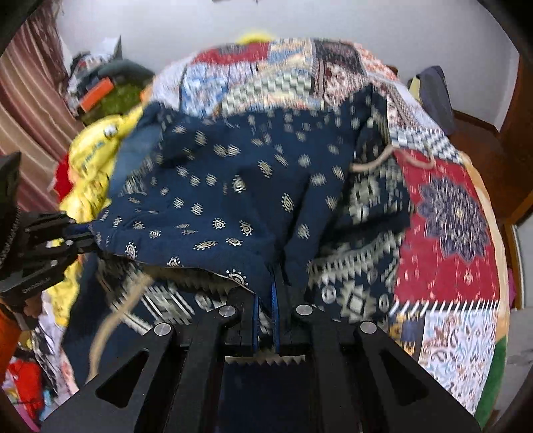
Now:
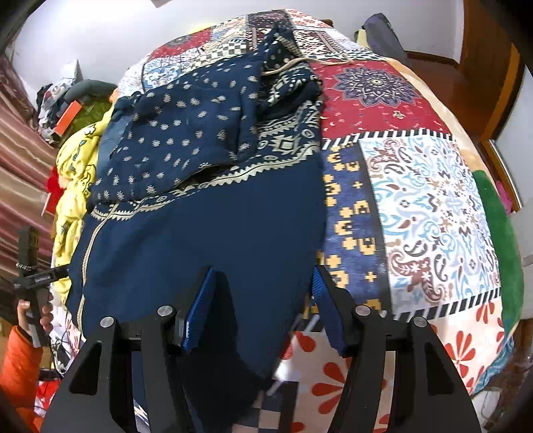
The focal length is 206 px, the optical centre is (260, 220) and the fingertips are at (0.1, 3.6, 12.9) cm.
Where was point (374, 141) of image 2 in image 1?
[438, 317]
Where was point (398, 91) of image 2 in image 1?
[475, 235]
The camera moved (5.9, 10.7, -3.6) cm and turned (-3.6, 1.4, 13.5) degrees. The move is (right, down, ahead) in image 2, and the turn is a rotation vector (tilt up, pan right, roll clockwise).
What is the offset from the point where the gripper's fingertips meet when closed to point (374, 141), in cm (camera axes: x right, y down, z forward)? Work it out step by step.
In image 1: (438, 317)
Lens distortion: too large to triangulate
Depth by eye ≈ 15.1 cm
Right of the camera ≈ 10.1 cm
Down from the camera ≈ -7.0 cm
From the fingertips = (right, down, depth) - fingertips = (10.1, -7.0, 15.1) - (0.1, 3.6, 12.9) = (10.0, -10.6, 2.2) cm
Would closing now pinch that exact spot? no
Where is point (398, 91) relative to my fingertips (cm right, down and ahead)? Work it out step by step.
In image 1: (475, 235)
Lens distortion: too large to triangulate
Depth by eye ≈ 16.6 cm
Right of the camera ≈ 16.5 cm
Down from the camera ≈ -15.4 cm
From the fingertips = (right, down, depth) - fingertips = (16.5, -15.4, 16.6) - (0.1, 3.6, 12.9) = (16.4, -19.0, 3.7) cm
Would closing now pinch that exact spot? no
